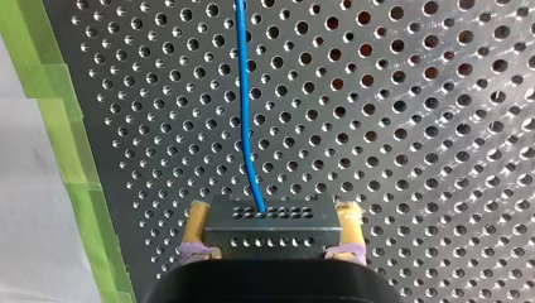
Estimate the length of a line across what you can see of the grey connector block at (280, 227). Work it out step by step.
Real size ≈ 4.0 cm
Edge pixels: (205, 227), (341, 227)
Apparent size = 341 - 205 = 136 px
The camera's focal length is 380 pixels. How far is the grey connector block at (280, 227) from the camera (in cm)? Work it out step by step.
Distance from the camera = focal length * real size / apparent size = 380 * 4.0 / 136 = 11.2 cm
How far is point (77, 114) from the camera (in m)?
0.323
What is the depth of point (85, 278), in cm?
40.8
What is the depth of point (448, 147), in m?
0.267
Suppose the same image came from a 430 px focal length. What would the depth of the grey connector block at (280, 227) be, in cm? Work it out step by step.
Distance from the camera = focal length * real size / apparent size = 430 * 4.0 / 136 = 12.6 cm
